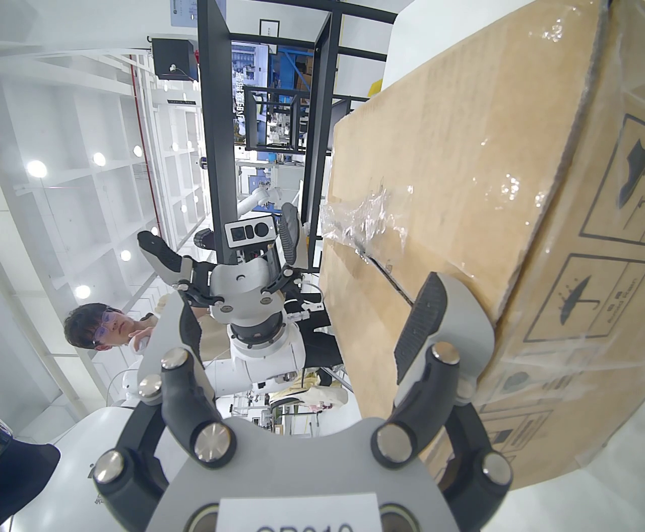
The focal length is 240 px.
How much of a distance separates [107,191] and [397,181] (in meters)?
5.41

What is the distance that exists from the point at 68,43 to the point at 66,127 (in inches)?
44.21

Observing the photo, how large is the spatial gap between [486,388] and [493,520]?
0.994 feet

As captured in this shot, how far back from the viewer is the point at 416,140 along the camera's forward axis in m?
0.12

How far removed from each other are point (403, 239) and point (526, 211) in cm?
7.4

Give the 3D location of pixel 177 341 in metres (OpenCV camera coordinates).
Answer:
(-0.048, 0.026, 0.085)

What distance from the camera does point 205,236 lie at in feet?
5.52

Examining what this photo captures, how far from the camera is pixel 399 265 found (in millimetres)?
145

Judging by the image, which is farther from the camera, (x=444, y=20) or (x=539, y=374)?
(x=444, y=20)

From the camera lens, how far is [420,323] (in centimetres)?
8.6

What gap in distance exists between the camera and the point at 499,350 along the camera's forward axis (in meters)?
0.08

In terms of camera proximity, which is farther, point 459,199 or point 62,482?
point 62,482

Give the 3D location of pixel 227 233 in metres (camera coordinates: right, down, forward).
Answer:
(-0.108, -0.039, 0.298)

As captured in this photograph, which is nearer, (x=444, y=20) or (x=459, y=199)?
(x=459, y=199)

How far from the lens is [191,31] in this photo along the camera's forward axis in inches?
111.75

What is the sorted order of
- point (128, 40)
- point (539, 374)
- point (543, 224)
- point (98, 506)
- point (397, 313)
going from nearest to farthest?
point (543, 224), point (539, 374), point (397, 313), point (98, 506), point (128, 40)

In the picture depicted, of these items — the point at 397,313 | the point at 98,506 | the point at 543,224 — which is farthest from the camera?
the point at 98,506

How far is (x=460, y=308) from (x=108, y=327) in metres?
1.32

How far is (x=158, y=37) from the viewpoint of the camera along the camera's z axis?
2842 millimetres

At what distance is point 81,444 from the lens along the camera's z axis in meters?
0.37

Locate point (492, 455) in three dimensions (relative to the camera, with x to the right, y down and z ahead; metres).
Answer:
(0.047, 0.050, 0.060)

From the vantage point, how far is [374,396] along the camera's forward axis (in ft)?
0.58

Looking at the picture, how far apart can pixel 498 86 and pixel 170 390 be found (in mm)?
135
